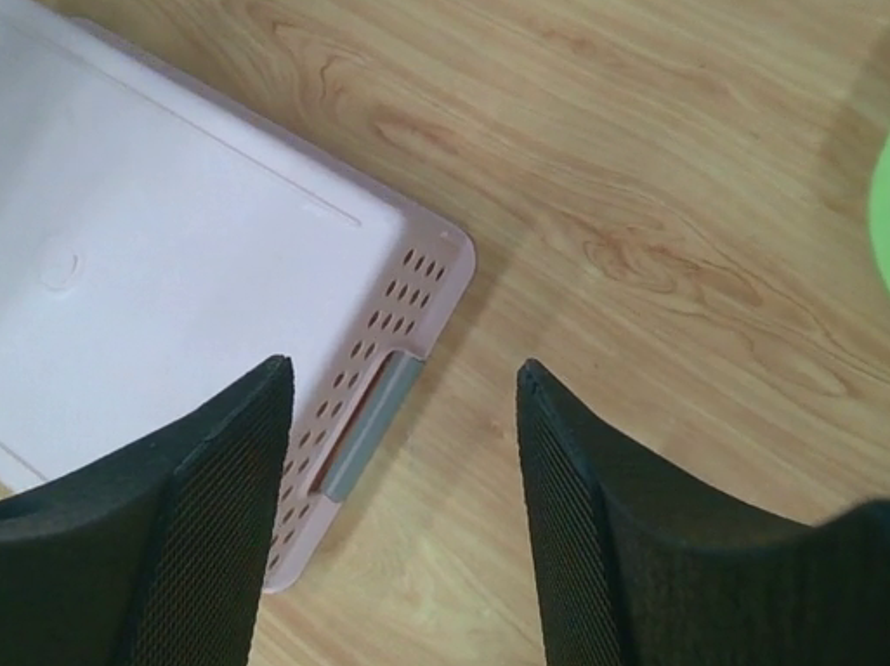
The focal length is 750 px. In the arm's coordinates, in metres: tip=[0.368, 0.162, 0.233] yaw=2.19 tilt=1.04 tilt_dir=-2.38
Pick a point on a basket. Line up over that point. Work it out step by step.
Basket: at (134, 247)
Where the gripper would land: (525, 389)
Offset right in the picture ≈ -0.157 m
Offset up in the picture ≈ 0.059 m
Picture right, in the arm's axes = (cos(yaw), sin(yaw)) = (cos(2.19), sin(2.19)) = (-0.580, 0.814)
Picture up, in the arm's axes = (-sin(yaw), cos(yaw)) = (-0.814, -0.580)
Move = offset right × picture right + offset up × picture up = -0.157 × (-0.580, 0.814) + 0.059 × (-0.814, -0.580) = (0.043, -0.162) m
Goal = tip + move = (0.368, 0.162) + (0.043, -0.162) = (0.411, 0.000) m
Length of the move = √(0.043² + (-0.162)²) = 0.168 m
Already lined up (within 0.02 m)? 0.168 ≥ 0.02, so no
